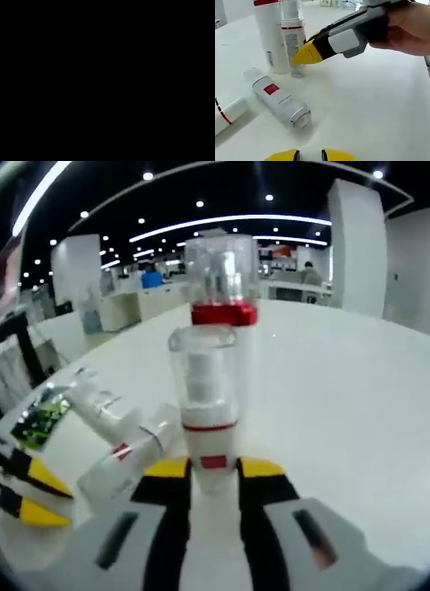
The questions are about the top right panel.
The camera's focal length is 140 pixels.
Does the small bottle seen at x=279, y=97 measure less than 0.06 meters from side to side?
Yes.
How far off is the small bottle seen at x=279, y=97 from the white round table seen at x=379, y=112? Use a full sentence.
The distance from the white round table seen at x=379, y=112 to the small bottle seen at x=279, y=97 is 0.122 meters.
